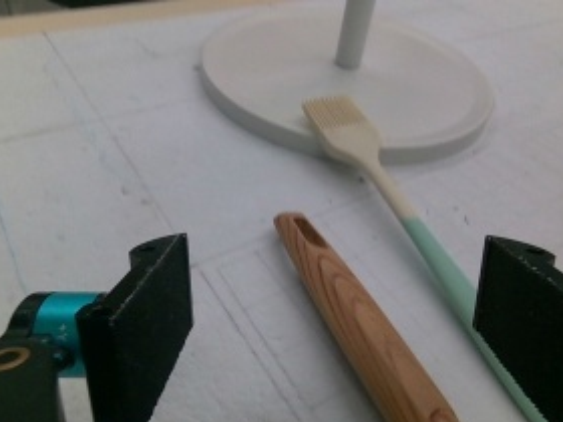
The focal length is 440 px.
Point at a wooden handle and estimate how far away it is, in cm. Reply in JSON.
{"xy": [411, 402], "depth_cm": 13.5}
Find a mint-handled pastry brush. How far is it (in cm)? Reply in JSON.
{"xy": [348, 135], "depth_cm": 23.6}
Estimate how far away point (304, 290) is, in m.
0.187
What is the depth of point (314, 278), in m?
0.174
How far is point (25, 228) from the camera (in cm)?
19.4
